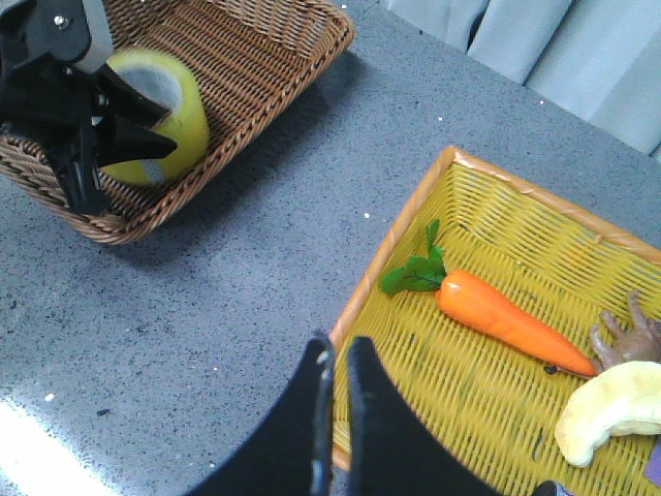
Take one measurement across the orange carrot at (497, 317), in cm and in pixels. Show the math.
Physical size ≈ 14.1 cm
Edges: (441, 283), (593, 375)
Size in pixels = sqrt((593 - 441)^2 + (375 - 283)^2) = 178 px
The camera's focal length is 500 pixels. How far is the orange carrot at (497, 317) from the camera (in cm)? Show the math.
Depth = focal length * physical size / size in pixels = 500 * 14.1 / 178 = 39.6 cm
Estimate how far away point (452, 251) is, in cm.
47.3
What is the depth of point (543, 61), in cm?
58.4
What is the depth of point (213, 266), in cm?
44.7
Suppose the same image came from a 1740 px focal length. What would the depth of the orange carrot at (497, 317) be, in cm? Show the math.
Depth = focal length * physical size / size in pixels = 1740 * 14.1 / 178 = 137.8 cm
